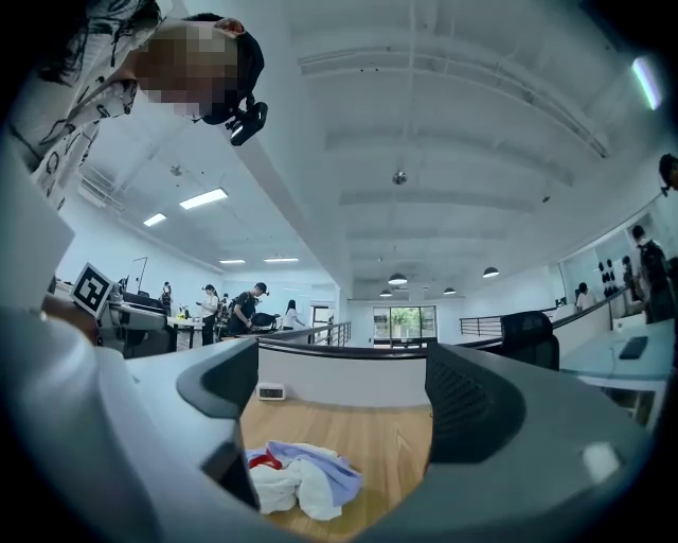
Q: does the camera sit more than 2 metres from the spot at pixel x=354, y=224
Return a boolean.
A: True
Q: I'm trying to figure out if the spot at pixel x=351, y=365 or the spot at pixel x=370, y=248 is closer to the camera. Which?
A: The spot at pixel x=351, y=365.
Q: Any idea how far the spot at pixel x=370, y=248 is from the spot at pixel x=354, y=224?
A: 1.25 metres.
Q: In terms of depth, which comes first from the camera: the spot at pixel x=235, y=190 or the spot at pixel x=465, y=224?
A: The spot at pixel x=235, y=190.
